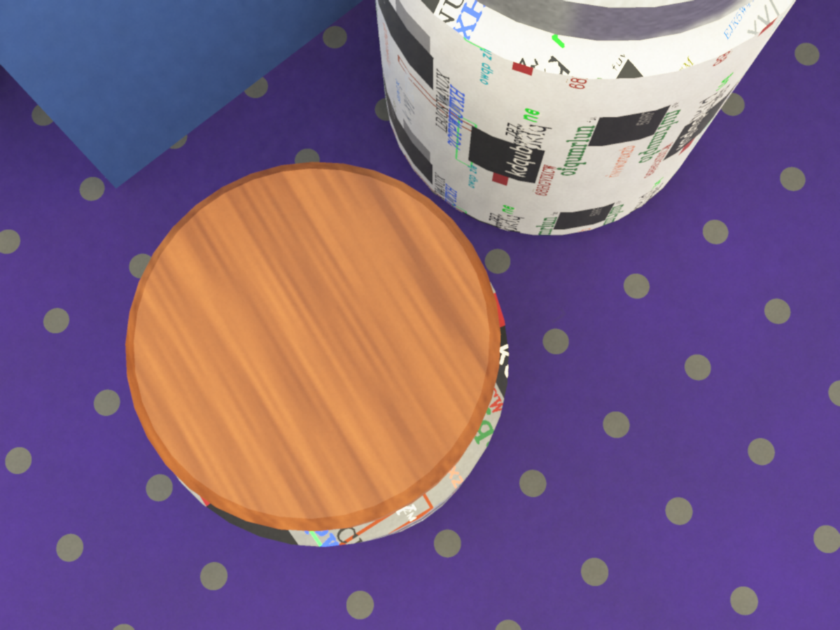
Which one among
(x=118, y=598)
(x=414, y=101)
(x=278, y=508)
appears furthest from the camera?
(x=118, y=598)

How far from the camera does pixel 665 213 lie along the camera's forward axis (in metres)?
0.271

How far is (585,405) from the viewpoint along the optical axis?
0.855 ft

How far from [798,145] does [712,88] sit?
0.097m

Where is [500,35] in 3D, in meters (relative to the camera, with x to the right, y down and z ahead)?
(0.014, -0.049, 0.171)

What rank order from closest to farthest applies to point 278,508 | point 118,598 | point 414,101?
point 278,508
point 414,101
point 118,598

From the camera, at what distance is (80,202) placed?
0.898ft

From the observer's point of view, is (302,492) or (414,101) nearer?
(302,492)

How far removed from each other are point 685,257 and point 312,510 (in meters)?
0.150

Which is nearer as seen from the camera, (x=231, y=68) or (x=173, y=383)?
(x=173, y=383)

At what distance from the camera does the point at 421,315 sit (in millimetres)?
166

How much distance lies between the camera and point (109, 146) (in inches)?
10.03

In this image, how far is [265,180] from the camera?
0.171 m

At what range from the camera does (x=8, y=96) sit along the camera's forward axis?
0.921ft

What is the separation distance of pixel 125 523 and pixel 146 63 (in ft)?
0.383

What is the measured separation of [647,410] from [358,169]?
0.124m

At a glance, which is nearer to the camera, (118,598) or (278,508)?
(278,508)

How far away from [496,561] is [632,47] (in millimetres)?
138

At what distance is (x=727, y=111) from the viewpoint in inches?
10.93

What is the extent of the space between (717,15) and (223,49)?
13.7 centimetres

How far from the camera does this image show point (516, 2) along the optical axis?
161 mm

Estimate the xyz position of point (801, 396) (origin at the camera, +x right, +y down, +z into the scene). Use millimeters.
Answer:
(101, 22, 260)

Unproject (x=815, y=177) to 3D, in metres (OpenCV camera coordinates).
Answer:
(0.110, -0.038, 0.273)
